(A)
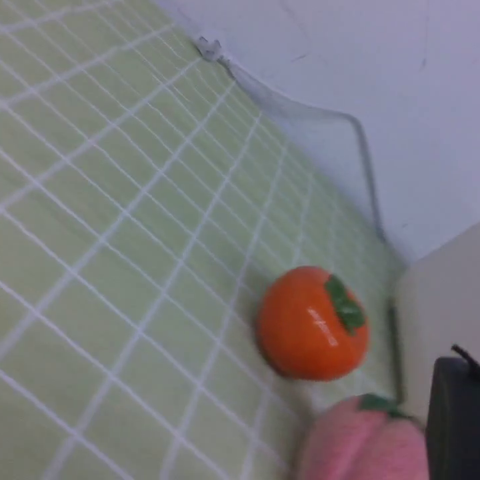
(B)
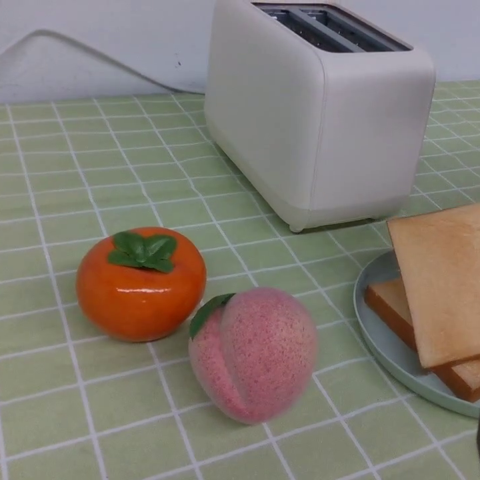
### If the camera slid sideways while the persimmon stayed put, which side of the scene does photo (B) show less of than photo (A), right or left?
left

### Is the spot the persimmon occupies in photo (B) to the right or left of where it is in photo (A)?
left

